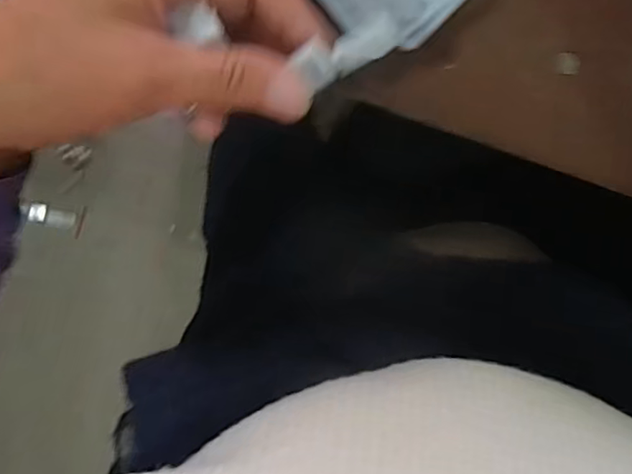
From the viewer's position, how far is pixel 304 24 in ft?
0.764

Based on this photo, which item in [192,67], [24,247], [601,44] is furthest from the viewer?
[24,247]

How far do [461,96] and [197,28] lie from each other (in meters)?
0.144

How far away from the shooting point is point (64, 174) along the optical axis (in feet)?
3.959

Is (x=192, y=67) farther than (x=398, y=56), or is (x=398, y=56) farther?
(x=398, y=56)

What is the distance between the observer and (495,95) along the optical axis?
0.290m

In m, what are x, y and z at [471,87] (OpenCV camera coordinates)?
(0.087, -0.083, 0.293)

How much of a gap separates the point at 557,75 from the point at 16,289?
1185 millimetres

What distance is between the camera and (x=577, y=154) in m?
0.286

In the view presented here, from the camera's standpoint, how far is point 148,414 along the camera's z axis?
243 millimetres

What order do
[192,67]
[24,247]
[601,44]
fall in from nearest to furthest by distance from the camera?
[192,67]
[601,44]
[24,247]

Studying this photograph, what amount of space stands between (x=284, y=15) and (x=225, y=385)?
5.94 inches

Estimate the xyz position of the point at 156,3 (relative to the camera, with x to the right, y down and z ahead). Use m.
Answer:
(-0.056, -0.087, 0.213)

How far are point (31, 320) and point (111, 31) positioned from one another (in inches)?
45.30

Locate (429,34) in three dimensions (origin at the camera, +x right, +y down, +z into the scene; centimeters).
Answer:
(6.2, -11.0, 28.7)

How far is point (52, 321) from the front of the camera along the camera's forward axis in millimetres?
1254

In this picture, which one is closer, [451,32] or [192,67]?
[192,67]

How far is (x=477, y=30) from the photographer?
28.2 cm

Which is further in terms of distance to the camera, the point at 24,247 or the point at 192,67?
the point at 24,247

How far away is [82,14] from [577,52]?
0.229 m

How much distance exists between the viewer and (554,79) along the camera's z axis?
279mm

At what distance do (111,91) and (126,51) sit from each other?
0.015 meters

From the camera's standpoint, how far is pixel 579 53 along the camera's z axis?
0.893ft
